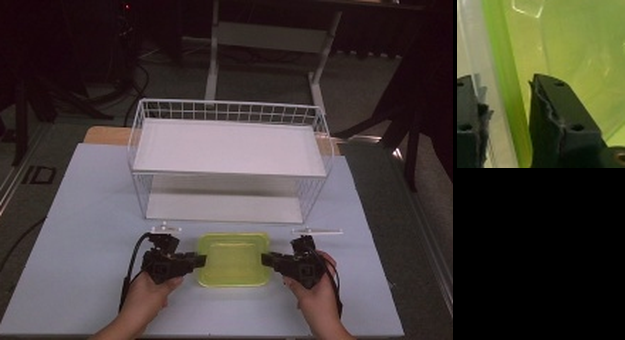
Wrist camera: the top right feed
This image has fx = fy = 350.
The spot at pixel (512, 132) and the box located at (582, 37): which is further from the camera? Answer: the box located at (582, 37)
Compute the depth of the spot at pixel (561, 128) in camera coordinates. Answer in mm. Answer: 80 mm
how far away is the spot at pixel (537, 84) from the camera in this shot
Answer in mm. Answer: 104 mm
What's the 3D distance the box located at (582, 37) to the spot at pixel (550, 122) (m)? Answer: 0.101 m
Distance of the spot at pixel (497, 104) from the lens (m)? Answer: 0.095 m
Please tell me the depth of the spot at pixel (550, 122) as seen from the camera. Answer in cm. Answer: 8.5 cm
